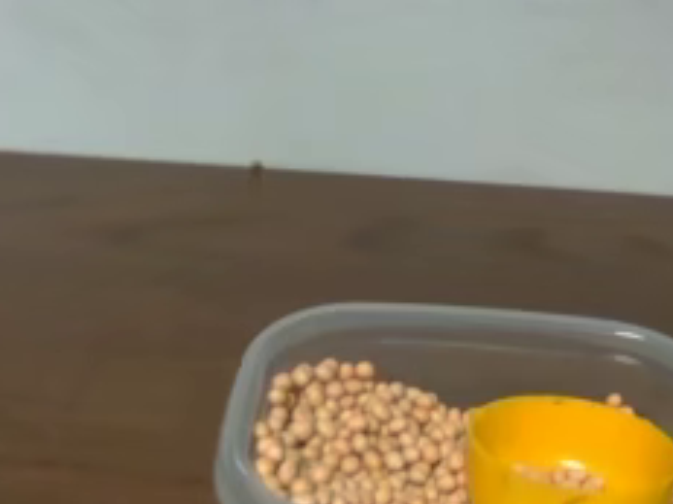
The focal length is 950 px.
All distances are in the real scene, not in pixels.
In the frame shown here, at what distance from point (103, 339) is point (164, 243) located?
0.097 metres

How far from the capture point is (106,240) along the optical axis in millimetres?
524

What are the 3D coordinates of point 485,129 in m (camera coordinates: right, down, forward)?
(0.095, -0.077, 0.603)

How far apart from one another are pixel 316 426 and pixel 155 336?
166 mm

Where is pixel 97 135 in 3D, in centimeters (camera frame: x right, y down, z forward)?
(-14.8, -7.2, 61.6)

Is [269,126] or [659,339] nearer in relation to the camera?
[659,339]

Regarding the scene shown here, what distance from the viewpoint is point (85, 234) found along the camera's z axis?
529 mm

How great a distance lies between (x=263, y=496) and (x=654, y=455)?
0.416 ft

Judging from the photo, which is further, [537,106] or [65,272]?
[537,106]

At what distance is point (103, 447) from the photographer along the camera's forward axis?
0.370 m

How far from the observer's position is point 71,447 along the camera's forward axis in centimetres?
36.9

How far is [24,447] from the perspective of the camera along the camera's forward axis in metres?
0.369

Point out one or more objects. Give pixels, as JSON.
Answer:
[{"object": "yellow scoop", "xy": [560, 479]}]

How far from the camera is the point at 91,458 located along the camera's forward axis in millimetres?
363

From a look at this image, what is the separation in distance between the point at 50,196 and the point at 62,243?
61 millimetres

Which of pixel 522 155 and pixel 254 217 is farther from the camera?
pixel 522 155

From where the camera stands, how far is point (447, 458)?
29.5 centimetres

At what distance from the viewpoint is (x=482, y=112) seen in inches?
23.57
